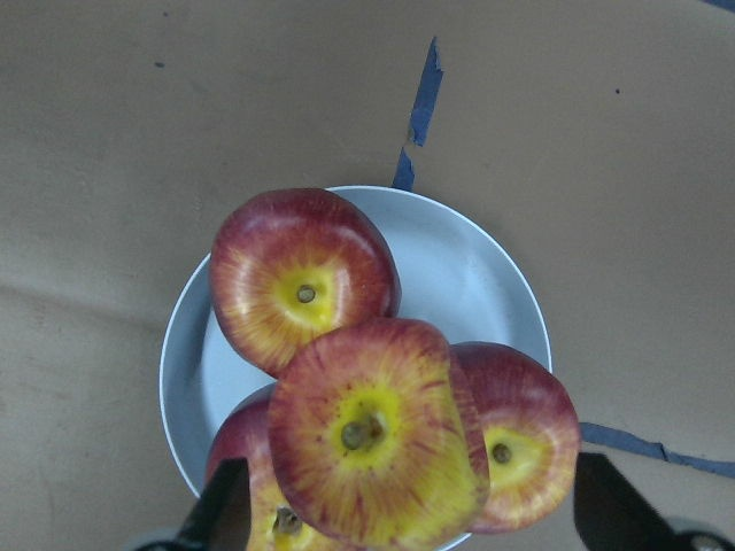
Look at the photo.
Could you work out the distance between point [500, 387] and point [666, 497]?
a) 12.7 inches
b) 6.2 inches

b

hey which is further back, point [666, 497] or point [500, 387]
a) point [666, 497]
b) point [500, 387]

a

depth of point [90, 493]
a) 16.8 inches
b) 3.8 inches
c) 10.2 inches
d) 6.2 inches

c

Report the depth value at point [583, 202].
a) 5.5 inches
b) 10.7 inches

b

